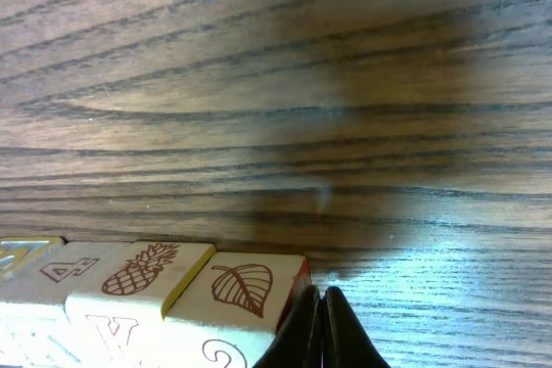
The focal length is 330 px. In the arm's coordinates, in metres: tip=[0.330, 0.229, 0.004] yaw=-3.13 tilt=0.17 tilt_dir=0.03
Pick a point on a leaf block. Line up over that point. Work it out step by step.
Leaf block: at (243, 291)
Spot straight below the gripper: (325, 278)
Offset right in the picture ≈ -0.019 m
Offset up in the picture ≈ 0.007 m (measured parallel to the ground, though from here the point appears below the landing spot)
Picture right, in the arm's axes = (cos(yaw), sin(yaw)) = (cos(-3.13), sin(-3.13)) = (-1.000, -0.012)
Picture up, in the arm's axes = (-sin(yaw), cos(yaw)) = (0.012, -1.000)
Move = offset right * picture right + offset up * picture up = -0.019 * (-1.000, -0.012) + 0.007 * (0.012, -1.000) = (0.019, -0.007) m
Target = tip + move = (0.330, 0.229) + (0.019, -0.007) = (0.349, 0.222) m
Distance to move = sqrt(0.019^2 + (-0.007)^2) = 0.02025 m
Lined up already (within 0.02 m)? 0.02025 >= 0.02, so no
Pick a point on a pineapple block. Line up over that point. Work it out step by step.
Pineapple block: at (134, 271)
Spot straight below the gripper: (325, 278)
Offset right in the picture ≈ -0.054 m
Offset up in the picture ≈ 0.007 m
Picture right, in the arm's axes = (cos(yaw), sin(yaw)) = (cos(-3.13), sin(-3.13)) = (-1.000, -0.012)
Picture up, in the arm's axes = (-sin(yaw), cos(yaw)) = (0.012, -1.000)
Move = offset right * picture right + offset up * picture up = -0.054 * (-1.000, -0.012) + 0.007 * (0.012, -1.000) = (0.054, -0.006) m
Target = tip + move = (0.330, 0.229) + (0.054, -0.006) = (0.384, 0.223) m
Distance to move = sqrt(0.054^2 + (-0.006)^2) = 0.054 m
Lined up already (within 0.02 m)? 0.054 >= 0.02, so no
